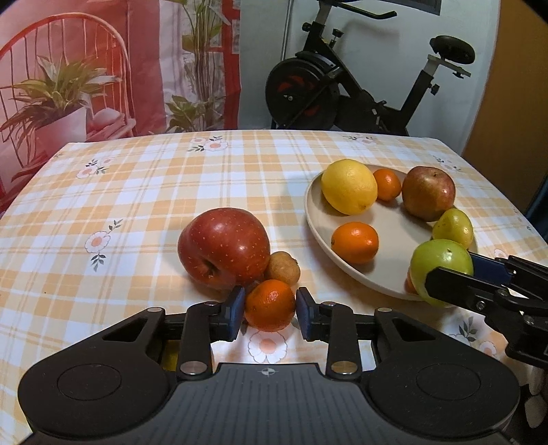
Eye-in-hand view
- Camera-wise, the red apple at pixel x=224, y=248 or the tabletop at pixel x=144, y=205, which is closer?
- the red apple
- quick q: the surface at x=405, y=112 farther from cam than the tangerine at pixel x=270, y=304?
- yes
- Which is at a greater distance from the camera, the surface at x=468, y=210 or the surface at x=179, y=264?
- the surface at x=468, y=210
- Work out how far the surface at x=169, y=164 is from the camera's viewpoint. (Unit: metres)
- 0.328 m
- From this vantage point, how far off is the surface at x=322, y=316? (Unit: metres)
- 0.110 m
- 0.1 m — is the surface at x=71, y=329 closer than that to the camera?
- no
